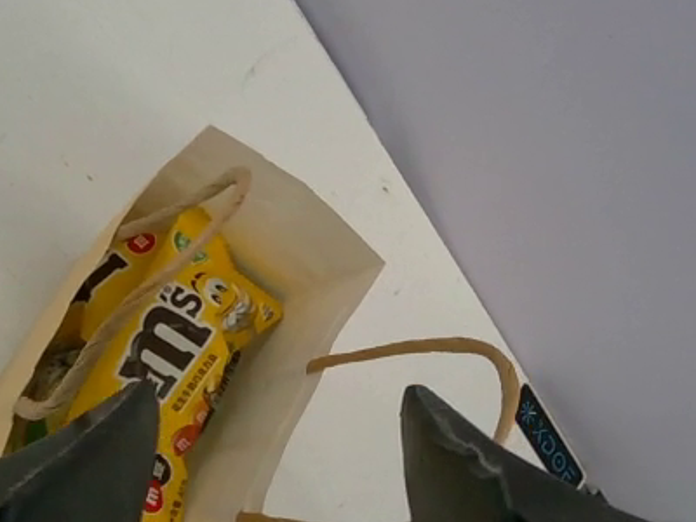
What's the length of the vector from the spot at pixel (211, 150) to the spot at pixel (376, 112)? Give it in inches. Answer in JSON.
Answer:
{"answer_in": 13.0}
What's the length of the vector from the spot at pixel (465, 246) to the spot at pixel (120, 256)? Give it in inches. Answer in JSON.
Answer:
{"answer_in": 13.6}
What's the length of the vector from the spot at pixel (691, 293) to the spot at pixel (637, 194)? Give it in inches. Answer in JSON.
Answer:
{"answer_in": 3.0}
